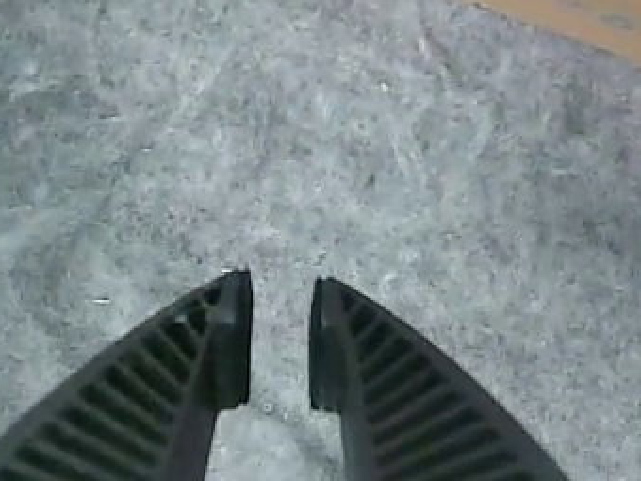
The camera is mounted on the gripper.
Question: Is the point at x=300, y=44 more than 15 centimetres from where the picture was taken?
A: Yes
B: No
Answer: A: Yes

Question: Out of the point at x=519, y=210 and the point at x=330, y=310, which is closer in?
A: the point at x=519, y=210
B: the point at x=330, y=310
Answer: B: the point at x=330, y=310

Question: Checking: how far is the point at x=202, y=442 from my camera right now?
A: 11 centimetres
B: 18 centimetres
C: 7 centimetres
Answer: A: 11 centimetres

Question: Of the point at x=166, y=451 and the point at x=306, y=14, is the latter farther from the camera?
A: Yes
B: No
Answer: A: Yes

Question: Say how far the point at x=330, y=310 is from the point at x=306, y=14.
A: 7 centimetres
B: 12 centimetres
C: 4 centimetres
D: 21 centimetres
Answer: B: 12 centimetres

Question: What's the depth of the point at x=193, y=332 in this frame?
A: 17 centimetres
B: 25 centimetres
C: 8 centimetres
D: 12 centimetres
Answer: D: 12 centimetres

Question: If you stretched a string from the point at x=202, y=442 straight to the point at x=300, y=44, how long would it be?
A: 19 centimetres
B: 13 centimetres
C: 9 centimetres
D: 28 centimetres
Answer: B: 13 centimetres

